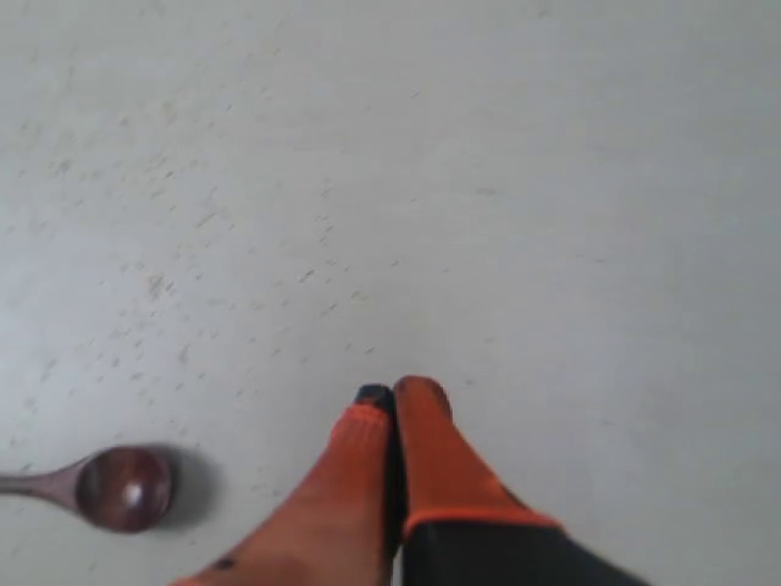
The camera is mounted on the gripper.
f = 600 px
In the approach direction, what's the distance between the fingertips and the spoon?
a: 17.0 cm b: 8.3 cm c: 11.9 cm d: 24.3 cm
c
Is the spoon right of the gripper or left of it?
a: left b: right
a
